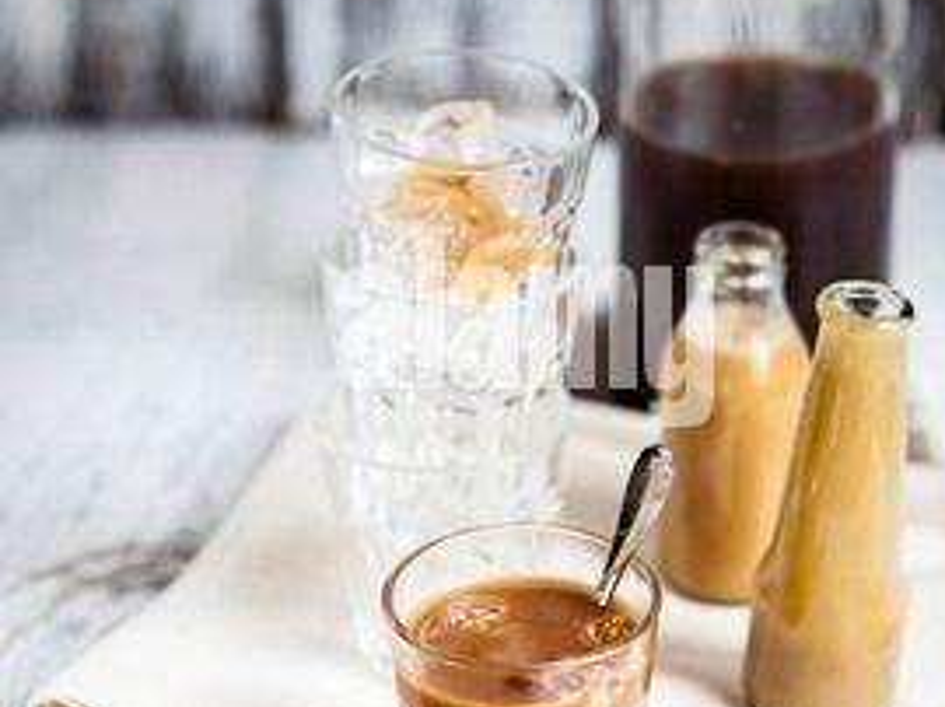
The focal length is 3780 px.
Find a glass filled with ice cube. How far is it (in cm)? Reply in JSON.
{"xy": [456, 257], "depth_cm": 120.4}
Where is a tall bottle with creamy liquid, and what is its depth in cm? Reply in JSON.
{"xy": [757, 8], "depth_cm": 137.1}
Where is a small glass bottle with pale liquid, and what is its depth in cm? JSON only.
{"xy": [838, 530], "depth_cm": 117.2}
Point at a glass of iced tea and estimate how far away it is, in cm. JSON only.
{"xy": [523, 701], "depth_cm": 111.2}
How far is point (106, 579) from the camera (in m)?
1.302
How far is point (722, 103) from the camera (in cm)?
136.6
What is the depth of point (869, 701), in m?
1.192
